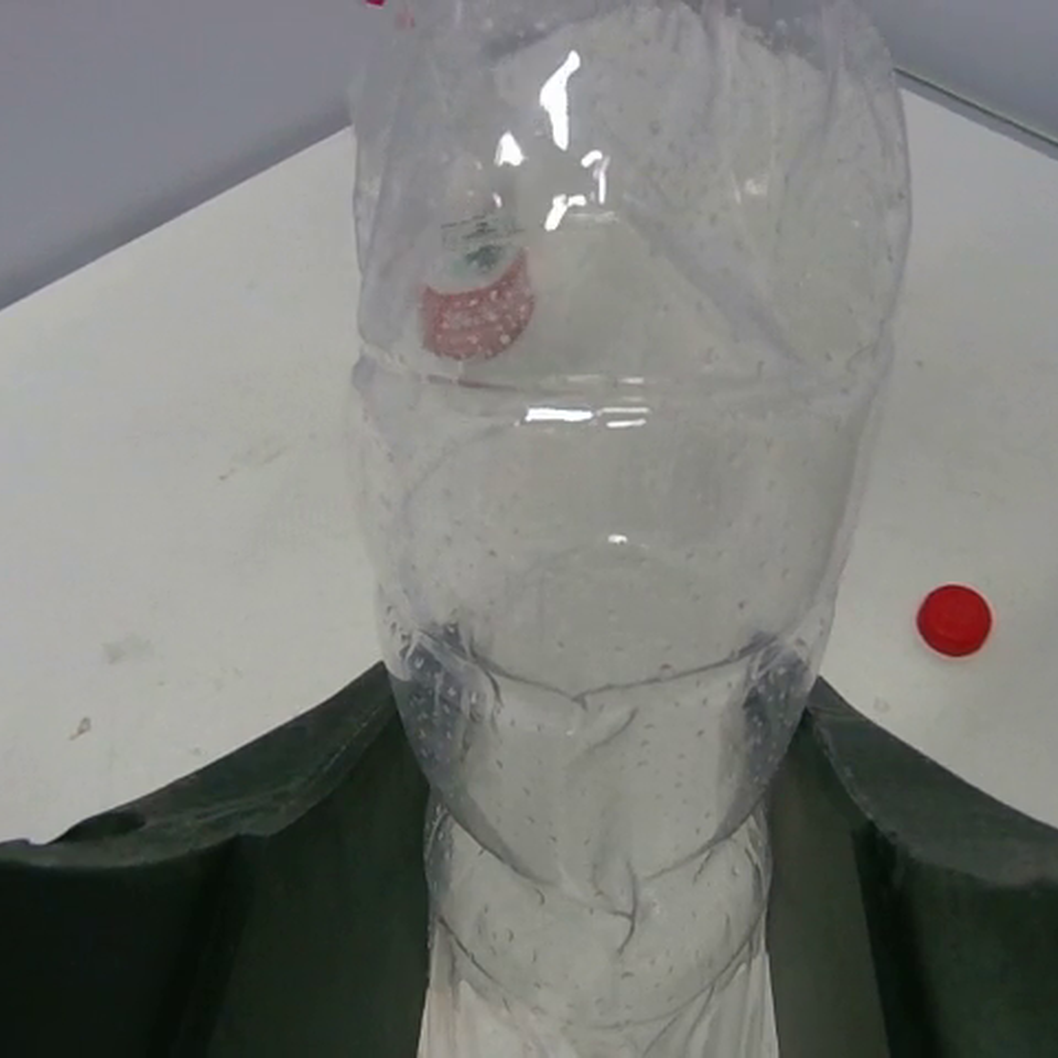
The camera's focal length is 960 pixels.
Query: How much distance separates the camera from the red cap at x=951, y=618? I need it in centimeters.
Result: 42.9 centimeters
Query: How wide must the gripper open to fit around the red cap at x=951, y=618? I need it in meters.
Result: 0.032 meters
